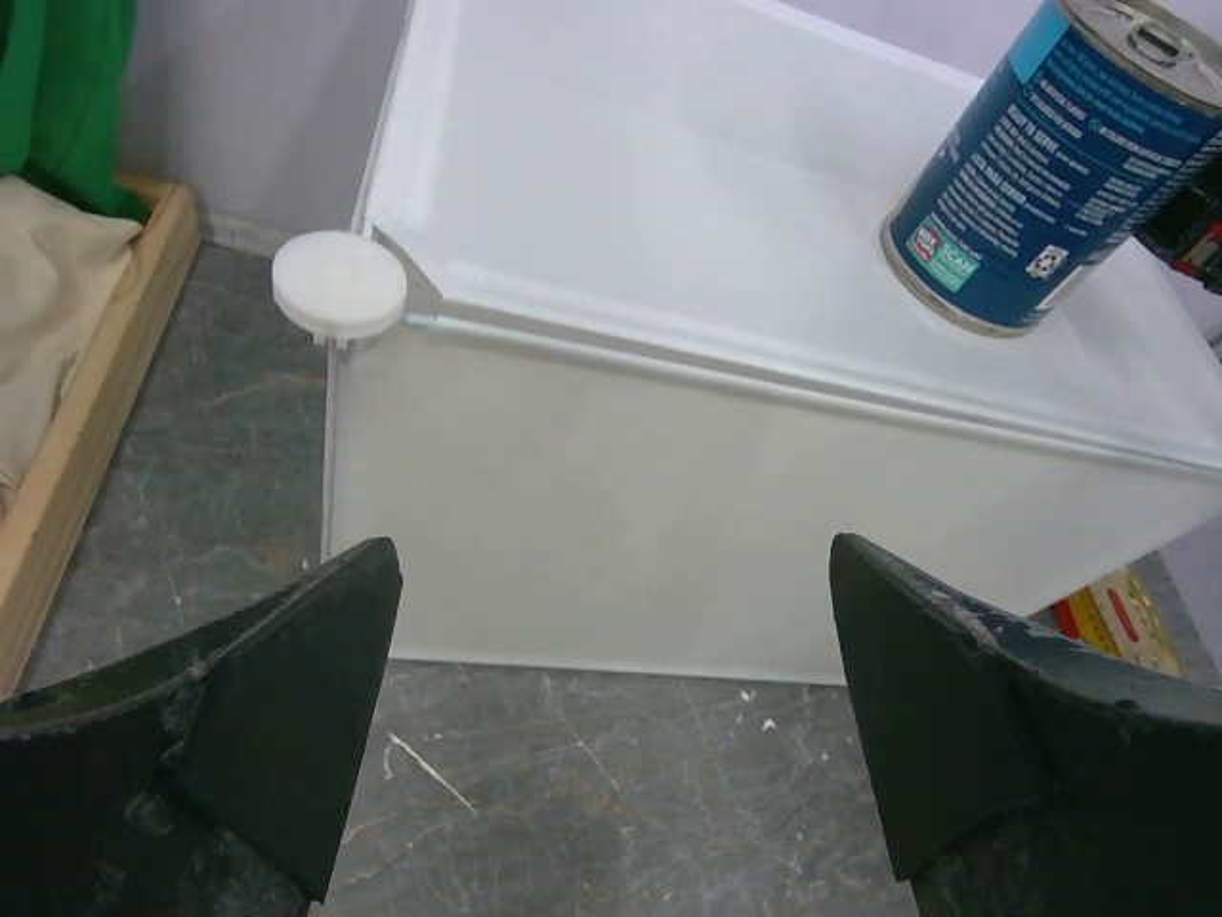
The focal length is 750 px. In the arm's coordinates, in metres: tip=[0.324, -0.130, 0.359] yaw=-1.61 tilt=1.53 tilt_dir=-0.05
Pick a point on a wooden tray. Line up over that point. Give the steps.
Wooden tray: at (41, 533)
Going straight down, the gripper lands at: (410, 848)
Offset right in the picture ≈ -0.220 m
Offset up in the picture ≈ 0.132 m
Picture right, in the arm's axes = (cos(yaw), sin(yaw)) = (cos(-1.61), sin(-1.61)) = (-0.039, -0.999)
Picture up, in the arm's axes = (-sin(yaw), cos(yaw)) = (0.999, -0.039)
Move = offset right * picture right + offset up * picture up = -0.220 * (-0.039, -0.999) + 0.132 * (0.999, -0.039) = (0.140, 0.215) m
New position = tip + move = (0.324, -0.130) + (0.140, 0.215) = (0.464, 0.085) m
Length of the move = sqrt(0.140^2 + 0.215^2) = 0.257 m
Already lined up (within 0.02 m)? 0.257 >= 0.02, so no
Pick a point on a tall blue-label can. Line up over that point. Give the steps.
Tall blue-label can: at (1096, 119)
Going straight down, the gripper lands at: (410, 848)
Offset right in the picture ≈ 0.153 m
Offset up in the picture ≈ 0.162 m
Picture right, in the arm's axes = (cos(yaw), sin(yaw)) = (cos(-1.61), sin(-1.61)) = (-0.039, -0.999)
Picture up, in the arm's axes = (-sin(yaw), cos(yaw)) = (0.999, -0.039)
Move = offset right * picture right + offset up * picture up = 0.153 * (-0.039, -0.999) + 0.162 * (0.999, -0.039) = (0.156, -0.159) m
New position = tip + move = (0.324, -0.130) + (0.156, -0.159) = (0.480, -0.289) m
Length of the move = sqrt(0.156^2 + (-0.159)^2) = 0.223 m
Already lined up (within 0.02 m)? 0.223 >= 0.02, so no
